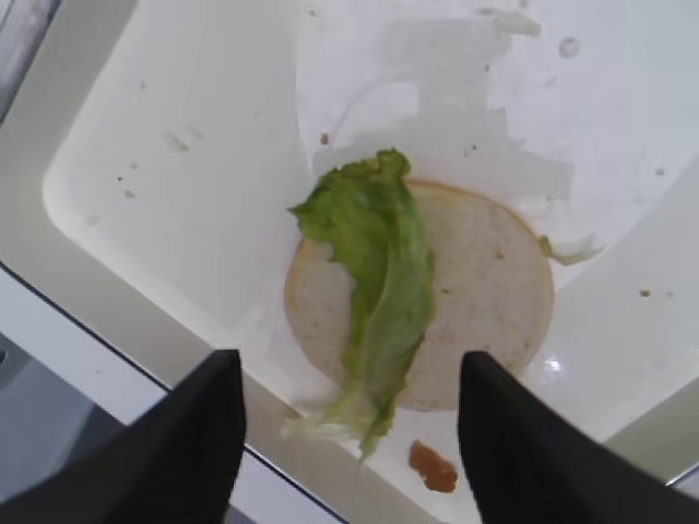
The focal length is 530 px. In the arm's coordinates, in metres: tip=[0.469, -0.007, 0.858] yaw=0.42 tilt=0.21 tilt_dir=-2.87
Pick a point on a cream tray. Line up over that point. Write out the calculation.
Cream tray: pixel (164, 219)
Spot straight below the gripper: (378, 312)
Error right in the image ≈ -0.090 m
Error up in the image ≈ 0.010 m
Image right, in the arm's axes = (cos(yaw), sin(yaw)) = (cos(0.42), sin(0.42)) = (0.913, 0.408)
Image up, in the arm's axes = (-sin(yaw), cos(yaw)) = (-0.408, 0.913)
Move = error right * image right + error up * image up = -0.090 * (0.913, 0.408) + 0.010 * (-0.408, 0.913) = (-0.086, -0.028) m
New position = tip + move = (0.469, -0.007) + (-0.086, -0.028) = (0.383, -0.035) m
Length of the move = sqrt((-0.086)^2 + (-0.028)^2) = 0.090 m
Lined up before the move (within 0.02 m)? 0.090 >= 0.02, so no
